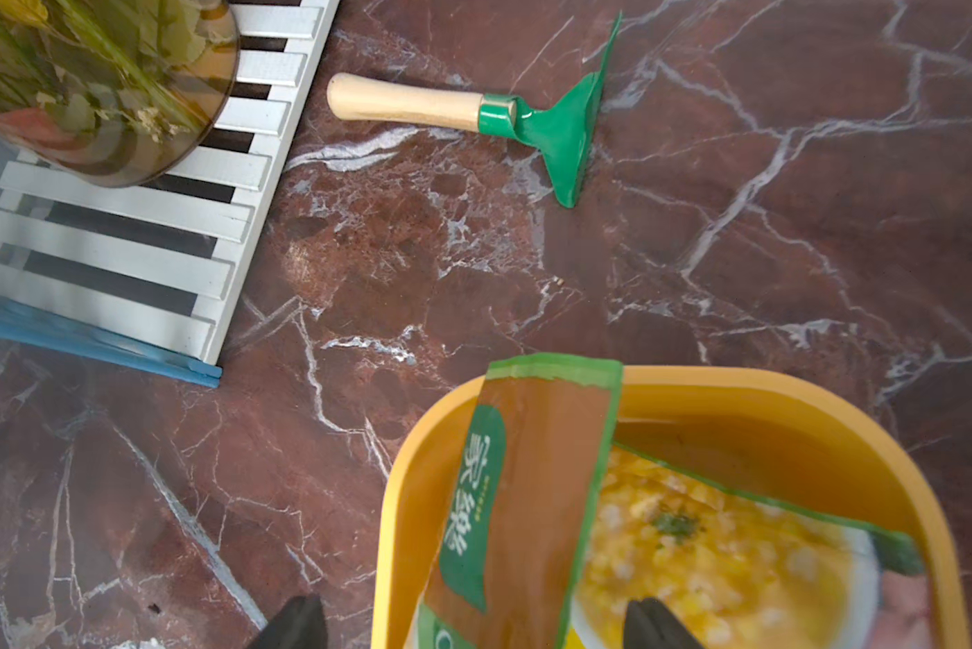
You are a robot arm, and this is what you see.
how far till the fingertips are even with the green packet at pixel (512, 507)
1.7 centimeters
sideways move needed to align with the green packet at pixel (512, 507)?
0.9 centimeters right
